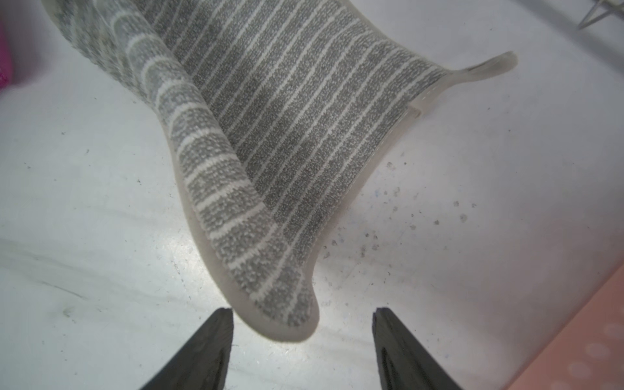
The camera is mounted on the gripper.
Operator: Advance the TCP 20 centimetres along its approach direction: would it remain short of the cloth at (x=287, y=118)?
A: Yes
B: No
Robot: B
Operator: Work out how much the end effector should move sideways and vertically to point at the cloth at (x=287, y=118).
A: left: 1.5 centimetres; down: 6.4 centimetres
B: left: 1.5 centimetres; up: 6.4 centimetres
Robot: B
